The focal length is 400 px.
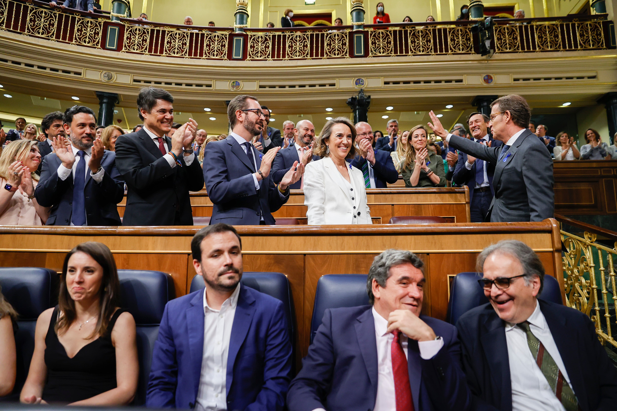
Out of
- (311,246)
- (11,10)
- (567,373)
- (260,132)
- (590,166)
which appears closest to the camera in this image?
(567,373)

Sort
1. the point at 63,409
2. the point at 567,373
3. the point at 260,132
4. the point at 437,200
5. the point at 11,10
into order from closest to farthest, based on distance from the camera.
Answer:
1. the point at 63,409
2. the point at 567,373
3. the point at 260,132
4. the point at 437,200
5. the point at 11,10

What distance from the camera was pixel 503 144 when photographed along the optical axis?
210 centimetres

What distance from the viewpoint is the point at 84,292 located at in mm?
1362

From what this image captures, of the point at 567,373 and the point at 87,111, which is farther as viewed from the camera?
the point at 87,111

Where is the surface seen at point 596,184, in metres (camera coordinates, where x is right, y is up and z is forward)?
(3.66, 0.26, 5.04)

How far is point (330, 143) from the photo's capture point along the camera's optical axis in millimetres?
2104

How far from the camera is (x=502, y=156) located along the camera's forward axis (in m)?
2.04

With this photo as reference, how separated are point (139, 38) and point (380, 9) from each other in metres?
4.96

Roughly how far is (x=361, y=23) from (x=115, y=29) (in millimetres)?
4594

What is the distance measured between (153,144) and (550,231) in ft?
6.22

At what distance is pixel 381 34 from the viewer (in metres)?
7.61

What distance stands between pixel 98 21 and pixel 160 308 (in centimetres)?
766

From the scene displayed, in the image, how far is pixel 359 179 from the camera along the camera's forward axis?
83.5 inches

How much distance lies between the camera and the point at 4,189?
218 centimetres

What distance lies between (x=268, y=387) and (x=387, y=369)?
1.26ft

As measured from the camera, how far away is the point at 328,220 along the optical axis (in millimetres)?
1952

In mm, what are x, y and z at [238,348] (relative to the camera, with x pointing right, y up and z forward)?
(-230, -467, 1298)

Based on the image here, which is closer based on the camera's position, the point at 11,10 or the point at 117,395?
the point at 117,395

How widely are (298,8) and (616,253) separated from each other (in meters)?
9.60

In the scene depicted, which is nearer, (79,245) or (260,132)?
(79,245)

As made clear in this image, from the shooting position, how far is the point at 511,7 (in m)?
9.48

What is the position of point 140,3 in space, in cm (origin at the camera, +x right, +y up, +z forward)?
(-406, 489, 962)
